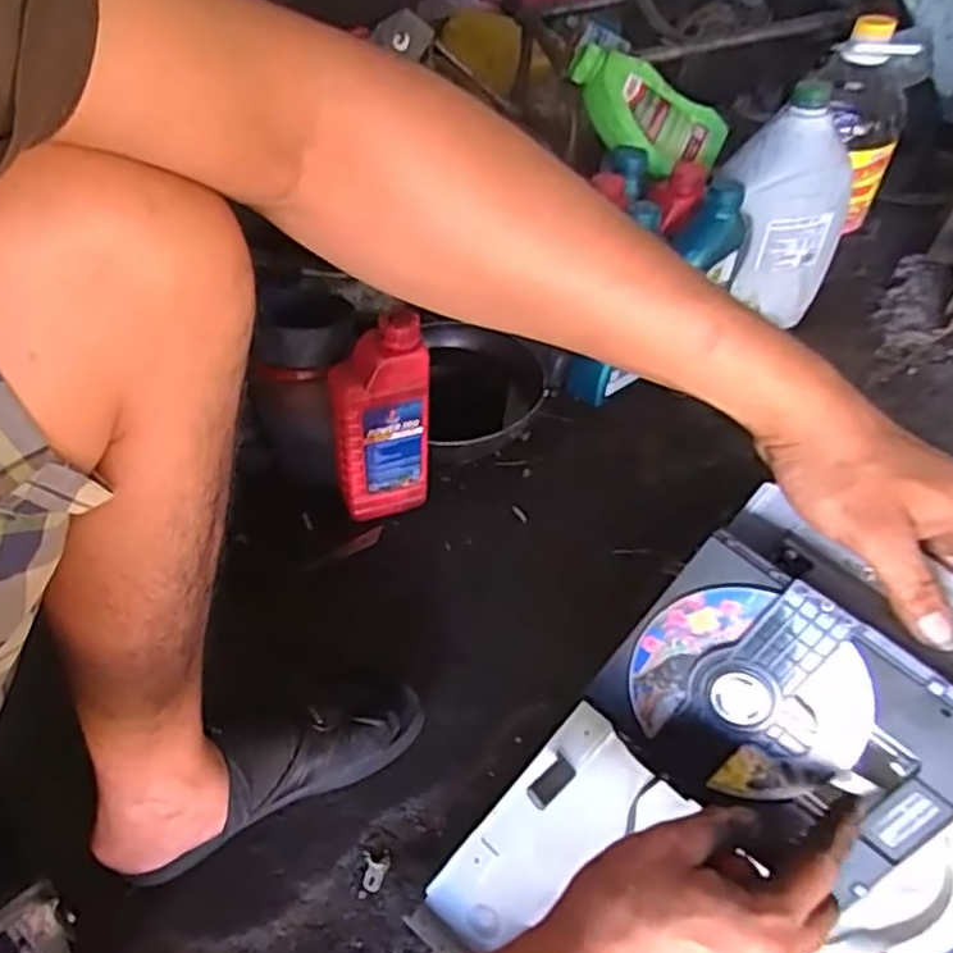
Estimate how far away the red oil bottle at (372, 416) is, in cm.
85.4
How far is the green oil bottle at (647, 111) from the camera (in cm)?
104.9
